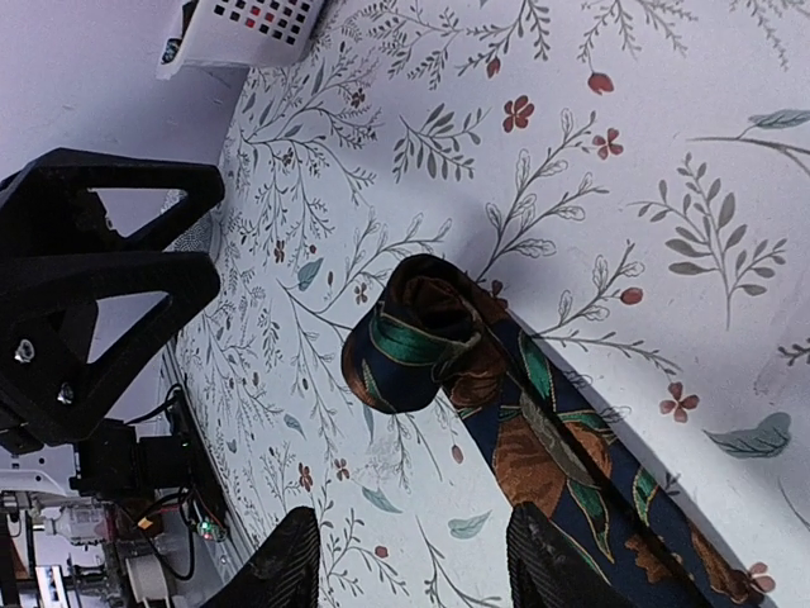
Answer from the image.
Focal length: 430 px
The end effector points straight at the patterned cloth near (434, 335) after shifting 8 mm to the right and 18 mm up.
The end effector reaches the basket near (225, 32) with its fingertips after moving 132 mm to the left, 156 mm up and 252 mm forward.
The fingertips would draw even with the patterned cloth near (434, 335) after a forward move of 59 mm.
